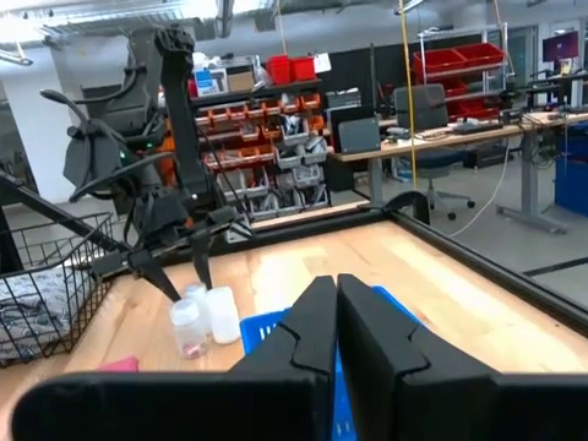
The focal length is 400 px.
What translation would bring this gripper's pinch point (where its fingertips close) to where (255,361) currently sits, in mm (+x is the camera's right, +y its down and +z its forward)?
(-16, 3, -49)

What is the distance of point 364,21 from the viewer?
461.2cm

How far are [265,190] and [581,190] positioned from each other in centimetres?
221.4

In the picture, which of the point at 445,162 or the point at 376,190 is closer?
the point at 376,190

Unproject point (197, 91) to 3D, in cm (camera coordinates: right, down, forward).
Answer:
(-50.7, -68.2, 209.1)

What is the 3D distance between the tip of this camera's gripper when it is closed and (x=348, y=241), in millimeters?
629

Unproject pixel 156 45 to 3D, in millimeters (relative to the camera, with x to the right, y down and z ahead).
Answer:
(-204, -258, 584)

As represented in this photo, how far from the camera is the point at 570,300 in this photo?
41.6 cm

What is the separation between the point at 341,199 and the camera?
332.3 centimetres

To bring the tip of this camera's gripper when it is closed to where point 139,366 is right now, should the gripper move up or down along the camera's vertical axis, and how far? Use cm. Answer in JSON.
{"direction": "down", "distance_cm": 14.7}

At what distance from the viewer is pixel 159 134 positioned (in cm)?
50.5

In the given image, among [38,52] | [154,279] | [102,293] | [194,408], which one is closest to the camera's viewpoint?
[194,408]

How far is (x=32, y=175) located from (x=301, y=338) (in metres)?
5.58

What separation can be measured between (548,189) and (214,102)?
2.74m

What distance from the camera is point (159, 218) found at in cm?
44.7

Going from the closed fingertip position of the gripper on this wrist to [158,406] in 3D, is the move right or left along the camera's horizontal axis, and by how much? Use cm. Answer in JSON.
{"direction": "left", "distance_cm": 2.3}

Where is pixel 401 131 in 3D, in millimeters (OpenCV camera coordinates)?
(709, -588, 2628)

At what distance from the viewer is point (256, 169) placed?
7.871 ft

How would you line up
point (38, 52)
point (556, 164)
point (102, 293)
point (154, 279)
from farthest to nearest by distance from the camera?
1. point (38, 52)
2. point (556, 164)
3. point (102, 293)
4. point (154, 279)

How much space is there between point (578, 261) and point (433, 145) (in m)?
1.02

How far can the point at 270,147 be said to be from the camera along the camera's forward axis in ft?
7.74

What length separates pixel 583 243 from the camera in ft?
7.80

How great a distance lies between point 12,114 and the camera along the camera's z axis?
451.0cm

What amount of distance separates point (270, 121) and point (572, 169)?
2.16 m

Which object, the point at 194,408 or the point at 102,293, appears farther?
the point at 102,293

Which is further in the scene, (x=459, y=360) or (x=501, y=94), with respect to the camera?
(x=501, y=94)

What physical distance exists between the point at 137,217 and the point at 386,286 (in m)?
0.33
